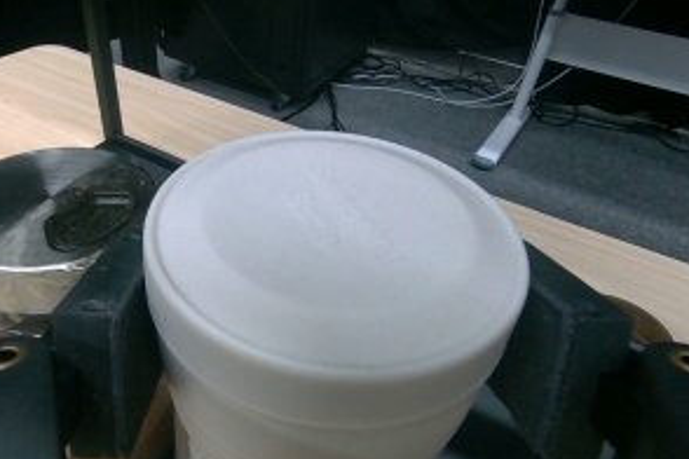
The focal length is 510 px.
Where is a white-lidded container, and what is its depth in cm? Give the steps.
Position in the image: (338, 261)
Edges: (153, 318), (516, 318)
Apparent span = 516 - 153 = 363 px
Physical span ≈ 4.9 cm
Distance from the camera = focal length × physical span / apparent span = 510 × 4.9 / 363 = 6.9 cm
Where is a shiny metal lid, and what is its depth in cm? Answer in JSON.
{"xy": [38, 218], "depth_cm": 15.9}
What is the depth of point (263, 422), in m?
0.065
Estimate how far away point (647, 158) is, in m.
1.769
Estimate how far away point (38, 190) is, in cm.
16.9
